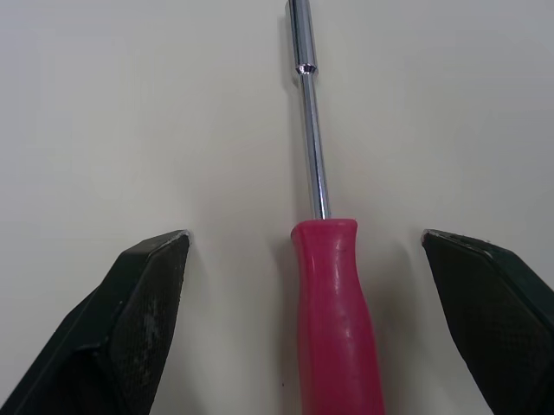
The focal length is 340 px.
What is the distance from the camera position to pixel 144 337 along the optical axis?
0.067 meters

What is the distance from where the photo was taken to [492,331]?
2.72 inches

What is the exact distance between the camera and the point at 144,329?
0.067 m

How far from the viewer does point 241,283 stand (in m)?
0.101

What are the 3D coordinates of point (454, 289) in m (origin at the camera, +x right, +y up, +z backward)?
(0.043, -0.020, -0.083)

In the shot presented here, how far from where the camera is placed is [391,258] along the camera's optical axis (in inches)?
4.12

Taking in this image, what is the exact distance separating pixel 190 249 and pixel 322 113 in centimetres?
6.3

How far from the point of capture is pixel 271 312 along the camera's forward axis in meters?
0.099

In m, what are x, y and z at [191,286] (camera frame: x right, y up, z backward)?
(-0.026, -0.023, -0.100)

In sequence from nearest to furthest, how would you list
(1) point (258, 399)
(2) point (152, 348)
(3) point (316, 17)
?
(2) point (152, 348)
(1) point (258, 399)
(3) point (316, 17)

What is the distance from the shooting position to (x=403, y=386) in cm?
9.4

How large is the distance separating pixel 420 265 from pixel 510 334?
0.134 feet

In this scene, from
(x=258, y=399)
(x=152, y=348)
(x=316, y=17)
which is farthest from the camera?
(x=316, y=17)

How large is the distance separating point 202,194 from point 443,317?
0.267 feet

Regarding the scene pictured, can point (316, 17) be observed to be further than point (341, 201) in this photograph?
Yes

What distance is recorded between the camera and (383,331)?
9.8 centimetres

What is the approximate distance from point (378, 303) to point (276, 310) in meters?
0.030

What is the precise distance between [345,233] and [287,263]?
22 mm

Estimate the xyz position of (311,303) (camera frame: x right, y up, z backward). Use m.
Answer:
(0.008, -0.025, -0.087)

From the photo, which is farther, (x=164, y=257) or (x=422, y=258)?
(x=422, y=258)

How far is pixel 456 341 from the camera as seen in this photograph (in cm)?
8.3

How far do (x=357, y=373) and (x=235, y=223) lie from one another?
0.176 feet

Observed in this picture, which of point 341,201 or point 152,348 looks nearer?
point 152,348
